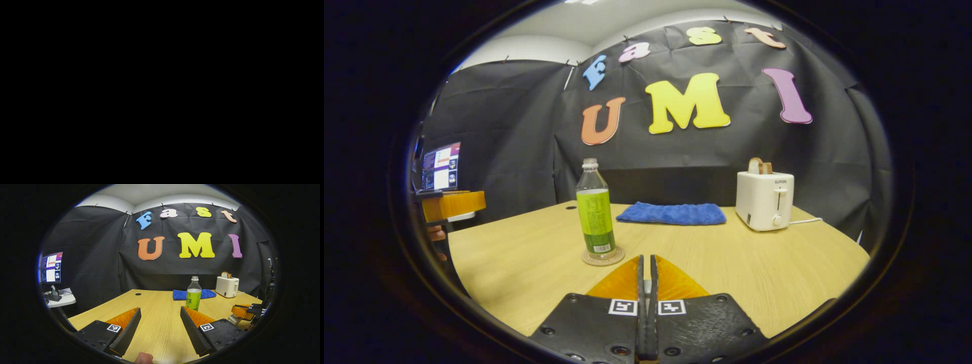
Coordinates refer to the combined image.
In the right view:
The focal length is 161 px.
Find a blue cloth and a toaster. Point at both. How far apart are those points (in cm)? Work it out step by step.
Blue cloth: at (673, 213), depth: about 51.1 cm
Toaster: at (765, 200), depth: about 31.5 cm
Gap in the image plane: about 21.3 cm
Depth gap = 51.1 - 31.5 = 19.6 cm
Straight-line distance = sqrt(gap in the image plane^2 + depth gap^2) = sqrt(21.3^2 + 19.6^2) = 28.9 cm
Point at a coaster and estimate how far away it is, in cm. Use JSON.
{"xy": [602, 256], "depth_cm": 26.0}
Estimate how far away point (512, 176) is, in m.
0.79
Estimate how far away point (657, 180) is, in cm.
68.5
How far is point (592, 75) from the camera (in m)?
0.86
